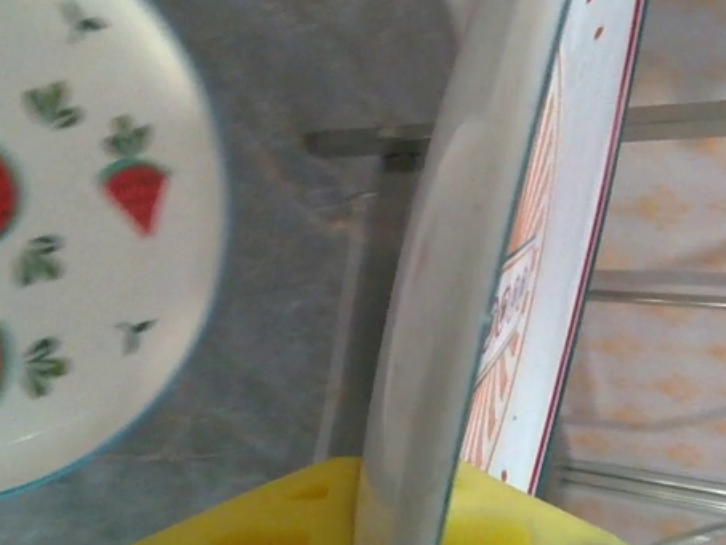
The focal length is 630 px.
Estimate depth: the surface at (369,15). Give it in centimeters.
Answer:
45.2 centimeters
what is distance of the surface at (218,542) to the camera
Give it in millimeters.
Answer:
69 millimeters
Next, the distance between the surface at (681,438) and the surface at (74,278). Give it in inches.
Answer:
33.3 inches
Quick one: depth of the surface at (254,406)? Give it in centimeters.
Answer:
35.8 centimeters
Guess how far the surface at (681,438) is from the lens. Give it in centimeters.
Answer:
85.3 centimeters
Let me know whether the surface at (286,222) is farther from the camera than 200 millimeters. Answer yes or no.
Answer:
yes
